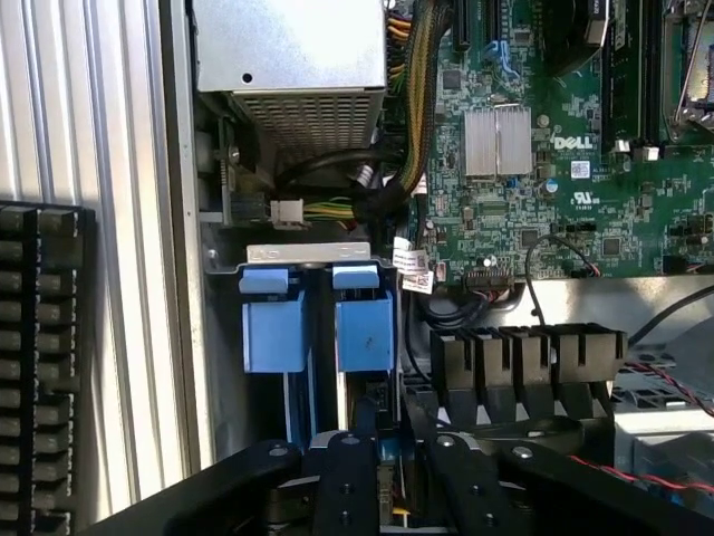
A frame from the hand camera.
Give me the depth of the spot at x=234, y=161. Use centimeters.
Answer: 17.5 centimeters
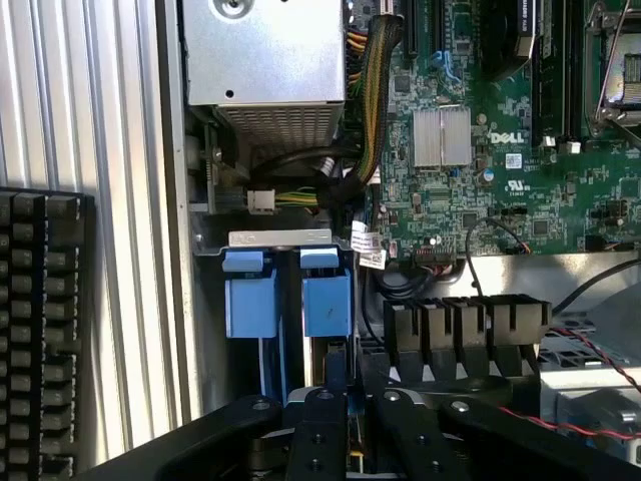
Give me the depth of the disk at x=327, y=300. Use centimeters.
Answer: 17.4 centimeters
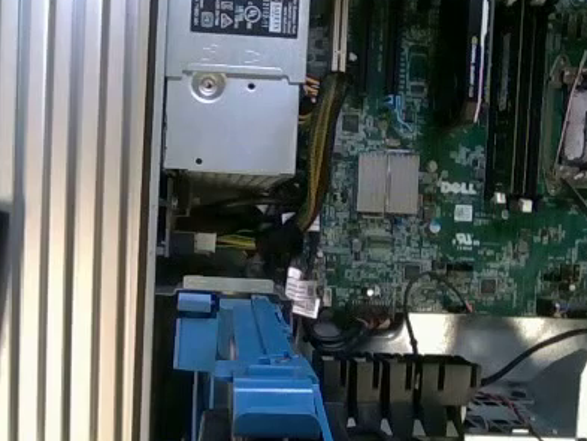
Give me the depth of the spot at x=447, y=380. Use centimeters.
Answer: 36.9 centimeters
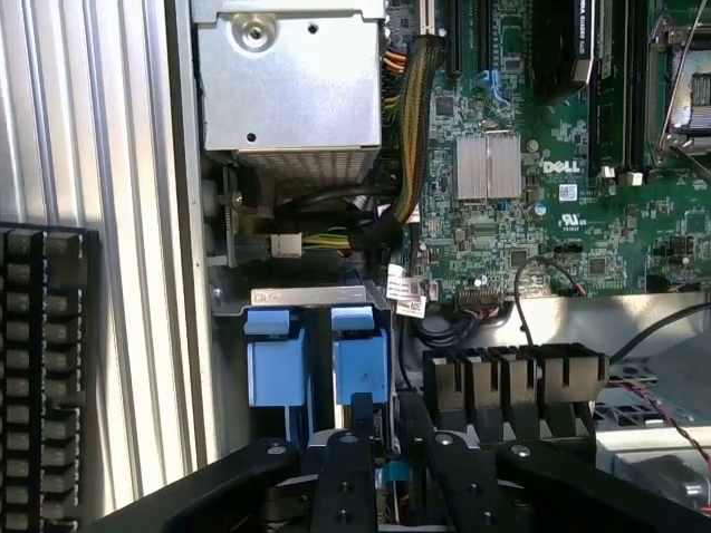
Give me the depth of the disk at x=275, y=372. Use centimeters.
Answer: 17.2 centimeters
